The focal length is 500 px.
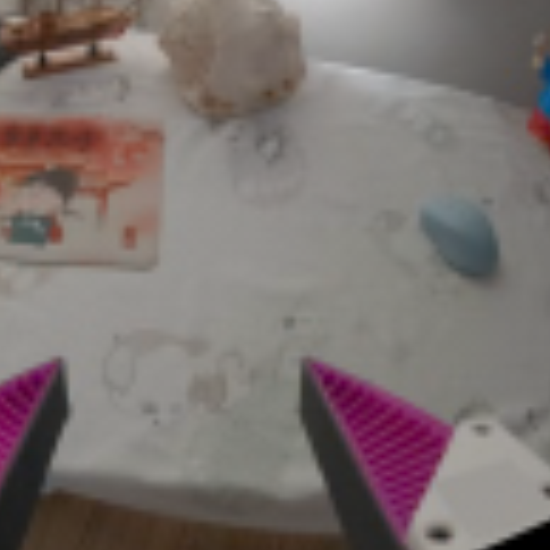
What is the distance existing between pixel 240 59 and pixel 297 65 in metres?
0.129

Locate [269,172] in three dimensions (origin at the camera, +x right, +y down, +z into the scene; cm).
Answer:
(-0.5, -10.8, 52.2)

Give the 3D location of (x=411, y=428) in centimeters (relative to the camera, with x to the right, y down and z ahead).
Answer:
(3.5, 4.0, 11.9)

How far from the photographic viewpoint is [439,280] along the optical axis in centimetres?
47.3

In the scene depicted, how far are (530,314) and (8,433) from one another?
19.19 inches

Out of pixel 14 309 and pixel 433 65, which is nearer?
pixel 14 309

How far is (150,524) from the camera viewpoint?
98.5 cm

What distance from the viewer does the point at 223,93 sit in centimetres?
54.5

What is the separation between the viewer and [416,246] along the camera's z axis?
19.44 inches

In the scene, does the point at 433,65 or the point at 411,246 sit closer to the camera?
the point at 411,246

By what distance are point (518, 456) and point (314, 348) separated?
0.315m

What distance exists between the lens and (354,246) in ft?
1.576

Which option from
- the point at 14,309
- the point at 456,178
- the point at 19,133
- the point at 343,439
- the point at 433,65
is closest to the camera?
the point at 343,439

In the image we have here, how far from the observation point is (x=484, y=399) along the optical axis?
406 millimetres

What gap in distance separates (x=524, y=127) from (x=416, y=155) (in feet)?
0.752

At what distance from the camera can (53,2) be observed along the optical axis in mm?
488

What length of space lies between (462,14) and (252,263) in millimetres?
698

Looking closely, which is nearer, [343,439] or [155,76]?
[343,439]

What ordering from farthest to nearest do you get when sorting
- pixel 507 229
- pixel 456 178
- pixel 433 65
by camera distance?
pixel 433 65 > pixel 456 178 > pixel 507 229

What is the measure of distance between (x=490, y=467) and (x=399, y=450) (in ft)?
0.076

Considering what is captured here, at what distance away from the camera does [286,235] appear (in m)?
0.476

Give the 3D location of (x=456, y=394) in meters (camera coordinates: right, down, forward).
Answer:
(0.160, 0.108, 0.406)

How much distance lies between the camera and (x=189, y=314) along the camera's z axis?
1.342 feet
